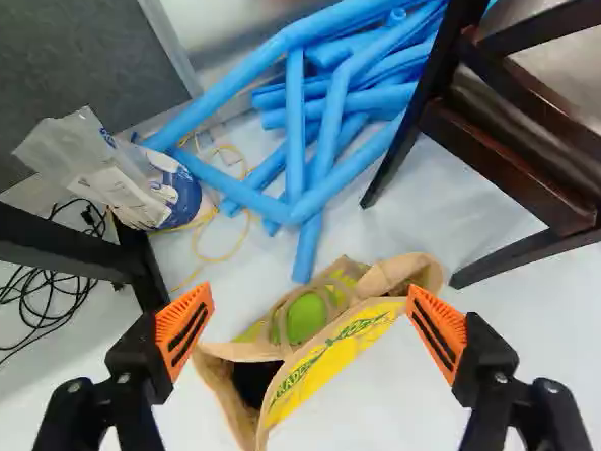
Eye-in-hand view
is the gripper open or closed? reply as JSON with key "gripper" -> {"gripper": "open"}
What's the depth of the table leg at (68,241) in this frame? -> About 0.491 meters
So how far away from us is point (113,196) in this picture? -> About 0.623 meters
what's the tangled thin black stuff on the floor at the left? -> It's a bundle of black cable.
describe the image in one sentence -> Two orange-padded gripper fingers are over a white floor on either side of a yellow and tan bag, with a pile of blue tubes, a clear plastic package, black cables and dark wooden furniture legs around it.
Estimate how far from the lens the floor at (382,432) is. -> About 0.570 meters
